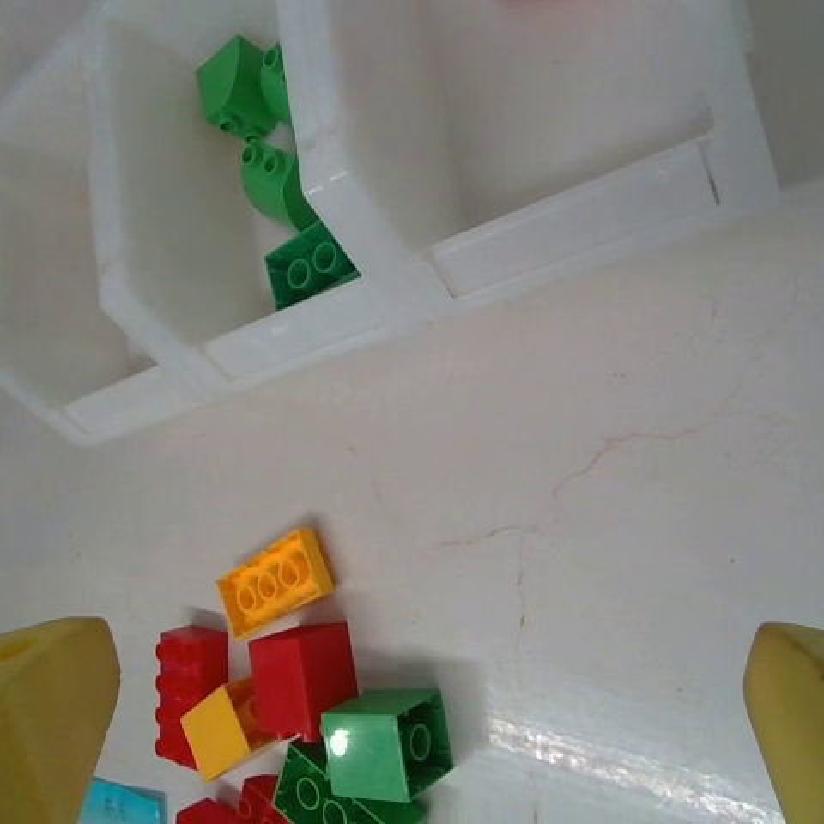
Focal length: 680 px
Only counting the approach direction, the small green studded plastic brick at x=385, y=737 is forward of the fingertip plane by 10.0 centimeters.
For alignment with the small green studded plastic brick at x=385, y=737, the direction of travel is left.
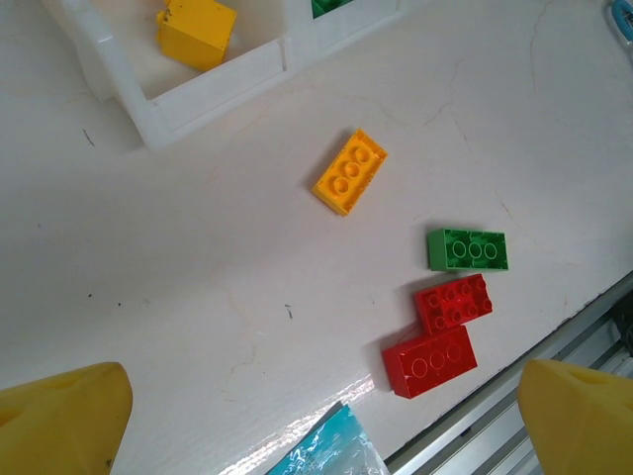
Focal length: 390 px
Only counting the approach direction, the red lego at x=420, y=363 is forward of the fingertip plane by 13.6 centimeters.
For alignment with the yellow brick at x=343, y=182, the direction of travel is right.
